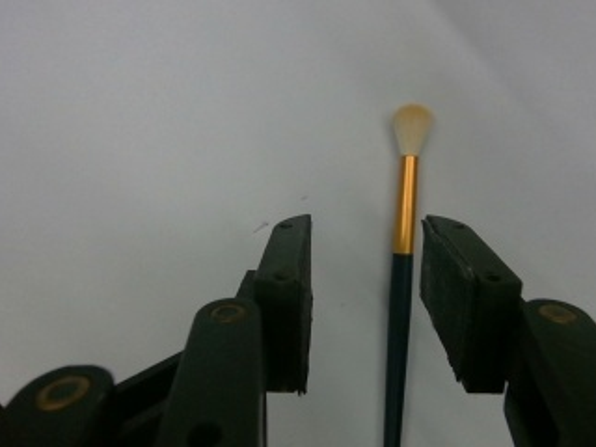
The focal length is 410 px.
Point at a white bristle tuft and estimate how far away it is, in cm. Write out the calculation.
Pixel: (414, 116)
Edge pixels: (412, 105), (412, 155)
Size in pixels = 155 - 105 = 50 px
True size ~ 1.8 cm
Distance from the camera = focal length * true size / size in pixels = 410 * 1.8 / 50 = 14.8 cm
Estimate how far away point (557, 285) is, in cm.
15.2
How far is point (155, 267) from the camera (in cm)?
15.1
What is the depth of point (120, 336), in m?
0.152
